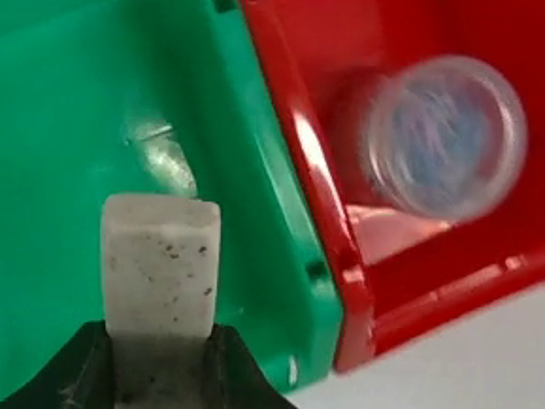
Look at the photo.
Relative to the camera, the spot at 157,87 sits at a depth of 29.0 centimeters.
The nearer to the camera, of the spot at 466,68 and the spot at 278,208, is the spot at 278,208.
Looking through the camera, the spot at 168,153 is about 29.3 centimeters away.
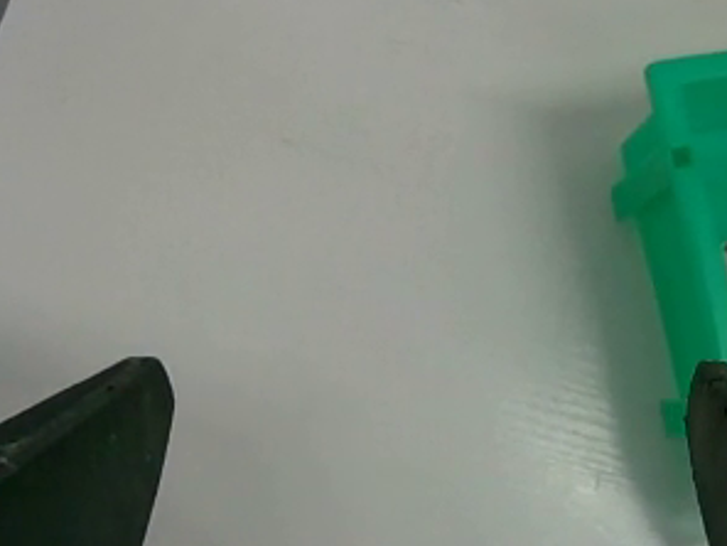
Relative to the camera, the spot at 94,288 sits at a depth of 38.5 centimeters.
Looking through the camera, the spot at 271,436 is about 37.3 centimeters away.
